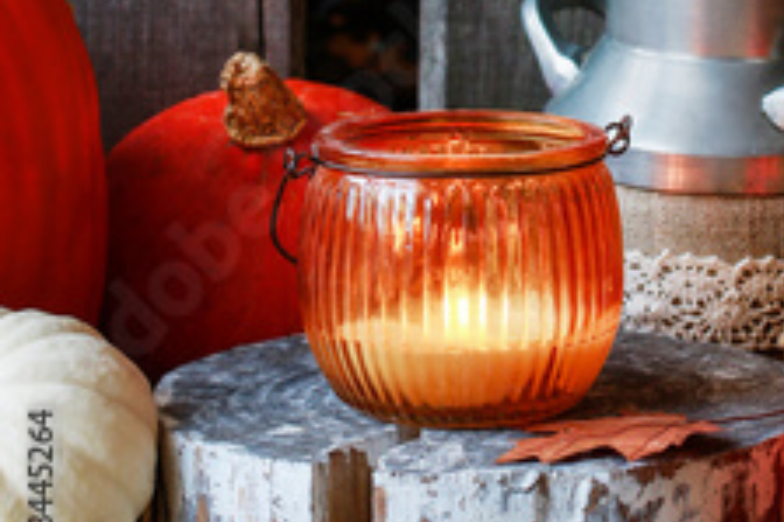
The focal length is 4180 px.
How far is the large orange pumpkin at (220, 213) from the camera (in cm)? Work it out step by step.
Edges: (269, 65), (151, 379)
Physical span ≈ 11.1 cm
Span in the image = √((269 - 151)² + (379 - 65)²) = 335 px
Distance = focal length · physical span / span in the image = 4180 · 11.1 / 335 = 138.5 cm
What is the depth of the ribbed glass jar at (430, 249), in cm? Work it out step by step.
Edges: (296, 269), (623, 269)
Physical span ≈ 9.5 cm
Span in the image = 623 - 296 = 327 px
Distance = focal length · physical span / span in the image = 4180 · 9.5 / 327 = 121.4 cm
